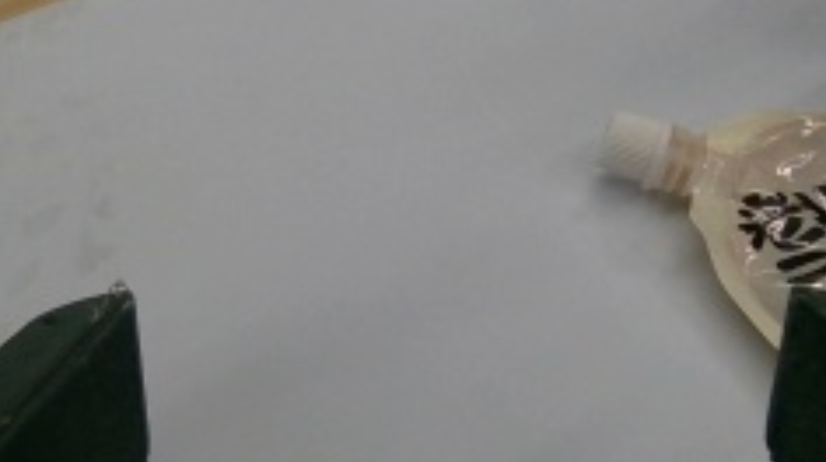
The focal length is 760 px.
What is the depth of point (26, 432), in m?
0.070
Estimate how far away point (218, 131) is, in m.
0.271
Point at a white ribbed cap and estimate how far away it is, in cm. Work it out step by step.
Position in the image: (638, 134)
Endpoints: (603, 137), (670, 159)
Span in pixels = sqrt((670 - 603)^2 + (159 - 137)^2) = 71 px
Actual span: about 1.9 cm
Depth = focal length * actual span / span in pixels = 760 * 1.9 / 71 = 20.3 cm
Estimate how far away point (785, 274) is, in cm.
18.8
